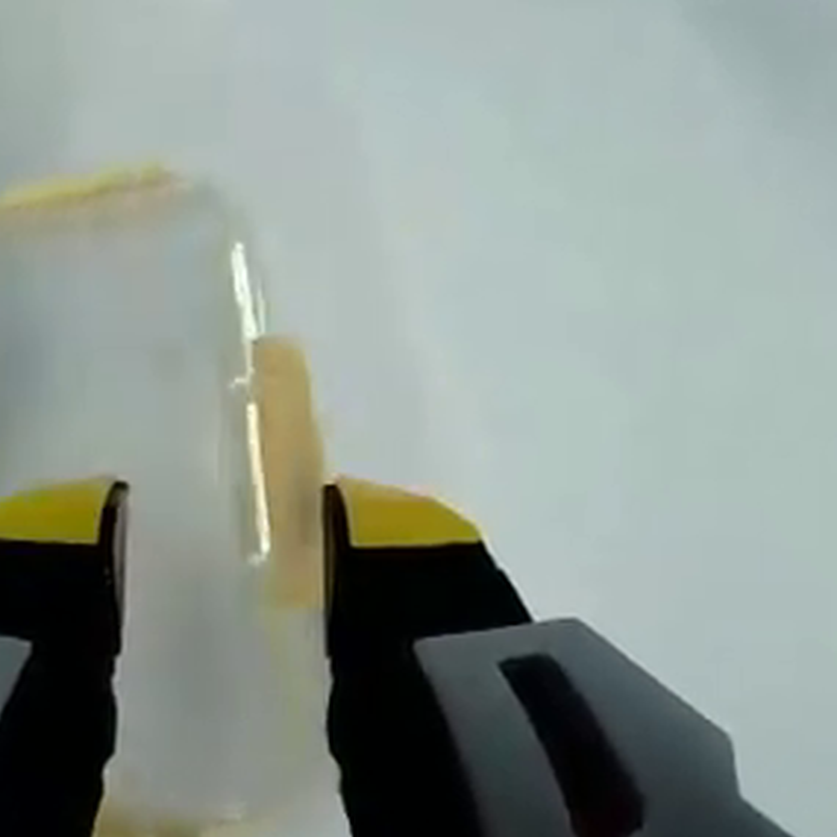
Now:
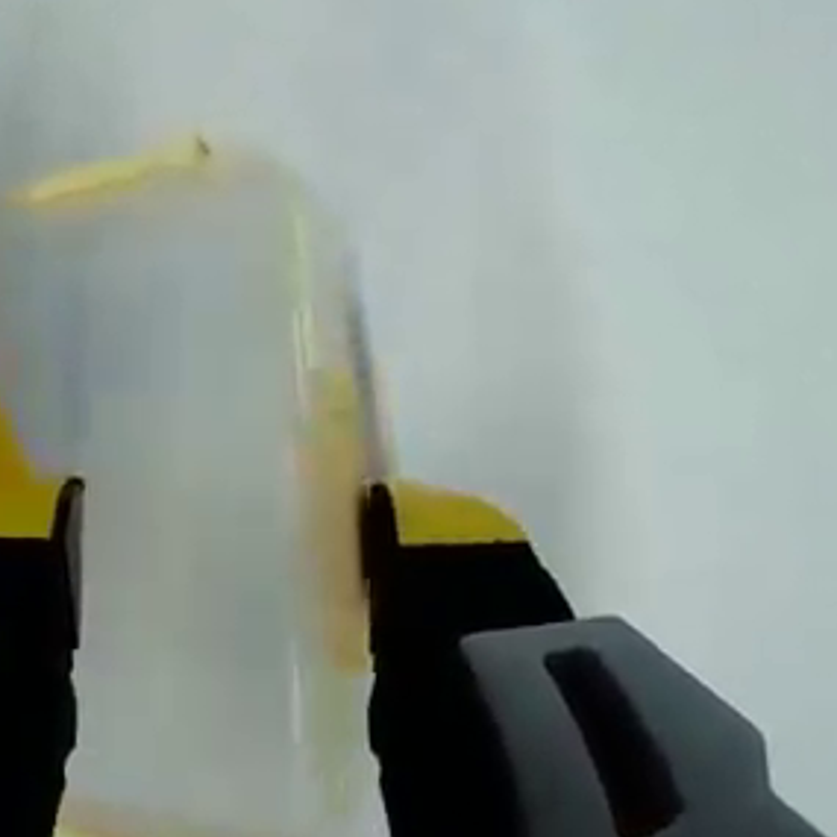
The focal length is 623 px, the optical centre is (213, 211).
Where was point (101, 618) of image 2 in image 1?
hidden
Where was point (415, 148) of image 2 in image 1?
[331, 190]
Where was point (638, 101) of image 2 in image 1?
[523, 160]
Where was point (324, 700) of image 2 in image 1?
[265, 686]
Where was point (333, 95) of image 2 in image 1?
[259, 144]
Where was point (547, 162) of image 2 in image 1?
[445, 205]
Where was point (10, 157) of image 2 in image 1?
out of view
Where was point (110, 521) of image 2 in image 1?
hidden
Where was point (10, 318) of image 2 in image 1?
out of view
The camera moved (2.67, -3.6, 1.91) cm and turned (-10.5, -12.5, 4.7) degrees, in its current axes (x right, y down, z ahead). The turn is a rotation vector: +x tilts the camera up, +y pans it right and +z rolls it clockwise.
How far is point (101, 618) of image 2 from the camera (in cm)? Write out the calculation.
Same point in image 1: hidden, so can't triangulate
Depth by eye ≈ 17.8 cm
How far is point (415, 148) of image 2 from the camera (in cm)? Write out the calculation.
Same point in image 1: (331, 190)
Lens distortion: small
Corrected for the turn = (331, 190) rotated by (10.5, 12.5, -4.7) degrees = (478, 51)
Parallax in y = 51 - 148 = -97 px
Pixels from centre = 51 - 211 = -160 px
Depth = (focal length × move down - pixels from centre × move ahead) / parallax = (623 × (-3.6) - (-160) × 1.91) / (-97) = (-2242.8 - (-305.6)) / (-97) = -1937.2 / (-97) = 20.0 cm
